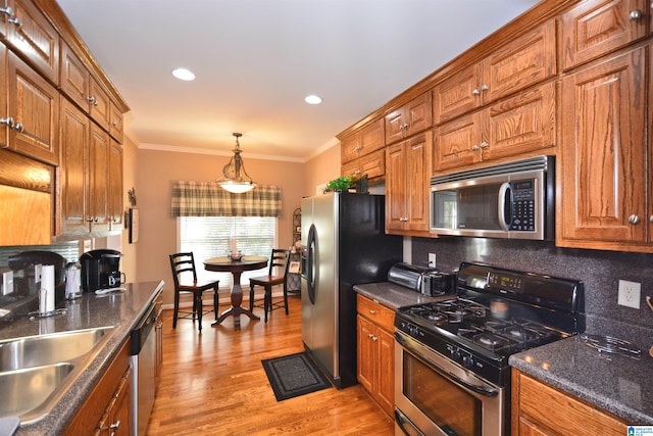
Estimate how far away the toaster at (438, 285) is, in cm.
230.7
